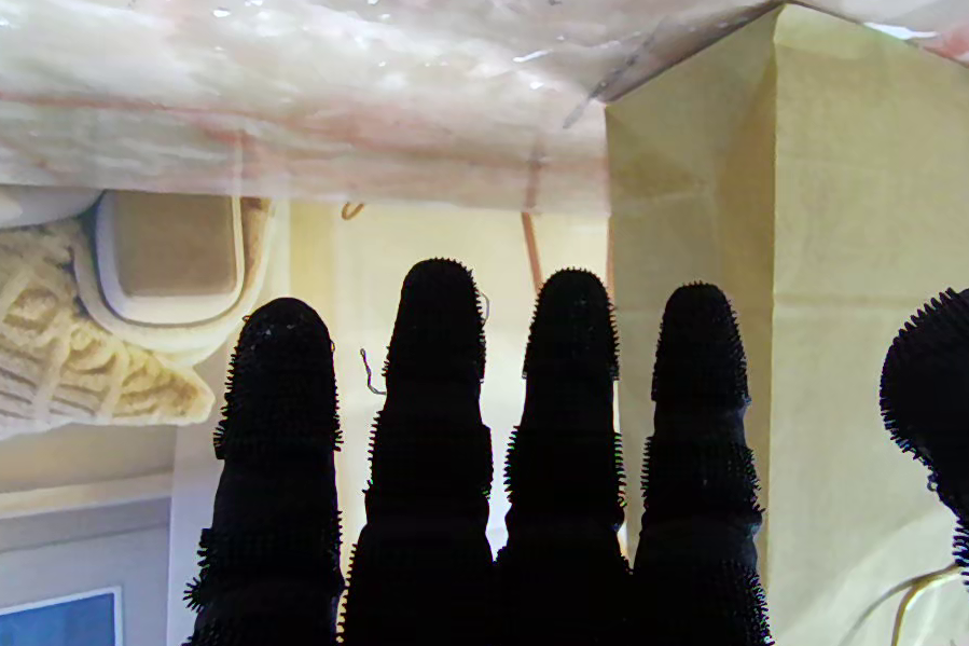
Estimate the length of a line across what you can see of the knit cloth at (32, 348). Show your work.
Actual size ≈ 15.6 cm
Opposite edges: (19, 229), (41, 431)
Apparent size = sqrt((41 - 19)^2 + (431 - 229)^2) = 203 px
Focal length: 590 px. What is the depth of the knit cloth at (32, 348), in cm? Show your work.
Depth = focal length * actual size / apparent size = 590 * 15.6 / 203 = 45.3 cm
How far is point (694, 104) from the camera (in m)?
0.244
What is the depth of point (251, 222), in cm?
51.3
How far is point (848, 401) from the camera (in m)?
0.226
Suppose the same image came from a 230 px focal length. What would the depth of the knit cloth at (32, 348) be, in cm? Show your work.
Depth = focal length * actual size / apparent size = 230 * 15.6 / 203 = 17.7 cm
